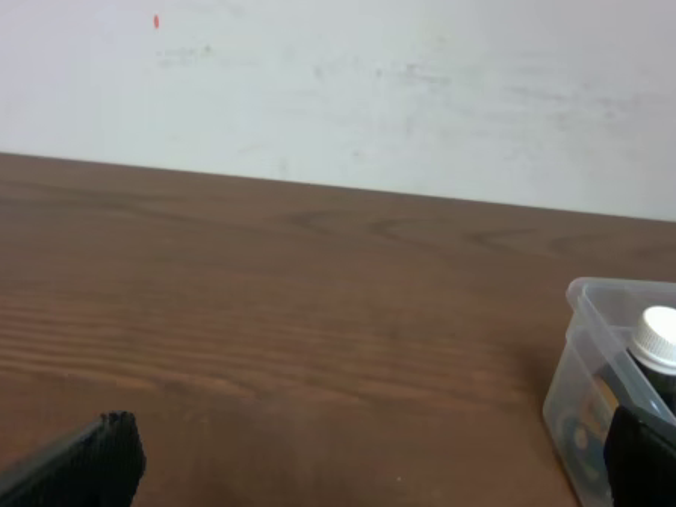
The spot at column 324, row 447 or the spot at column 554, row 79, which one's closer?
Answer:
the spot at column 324, row 447
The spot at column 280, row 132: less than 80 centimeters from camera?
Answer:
yes
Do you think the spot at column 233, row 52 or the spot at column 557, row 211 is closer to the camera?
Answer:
the spot at column 233, row 52
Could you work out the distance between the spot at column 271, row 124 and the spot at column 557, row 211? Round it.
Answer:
37 centimeters
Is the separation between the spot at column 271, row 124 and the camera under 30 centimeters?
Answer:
no
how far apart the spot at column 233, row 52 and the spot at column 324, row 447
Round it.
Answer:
42 centimeters
